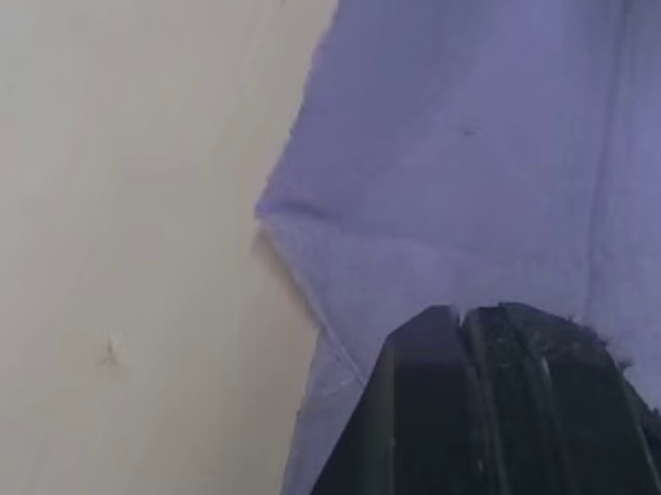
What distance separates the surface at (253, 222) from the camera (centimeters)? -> roughly 11.6cm
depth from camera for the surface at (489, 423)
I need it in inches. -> roughly 2.6in
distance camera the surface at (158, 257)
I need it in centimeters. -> roughly 11.8cm
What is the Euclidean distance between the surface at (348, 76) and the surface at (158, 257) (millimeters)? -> roughly 35mm
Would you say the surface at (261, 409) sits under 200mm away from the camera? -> yes
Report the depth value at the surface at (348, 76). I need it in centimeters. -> roughly 11.6cm
